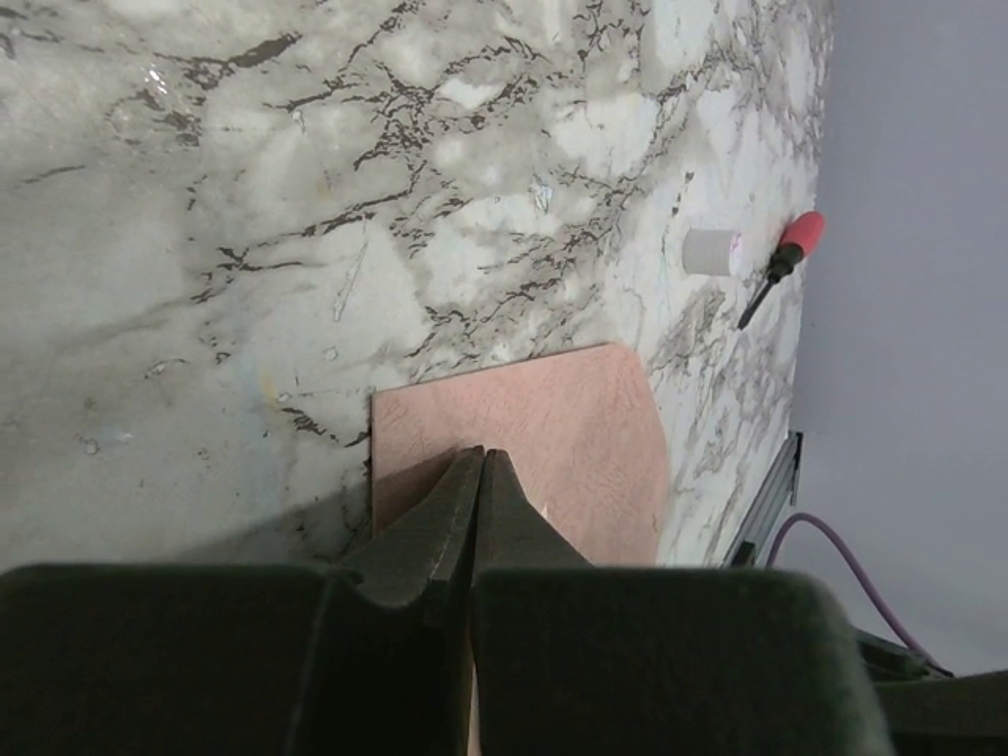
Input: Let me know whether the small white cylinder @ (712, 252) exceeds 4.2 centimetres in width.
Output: no
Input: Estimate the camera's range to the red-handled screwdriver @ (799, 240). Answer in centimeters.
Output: 44.4 centimetres or so.
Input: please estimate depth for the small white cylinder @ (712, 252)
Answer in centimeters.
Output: It's about 26.4 centimetres away.
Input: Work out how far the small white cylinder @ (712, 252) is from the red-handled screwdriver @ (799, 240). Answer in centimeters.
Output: approx 22.3 centimetres
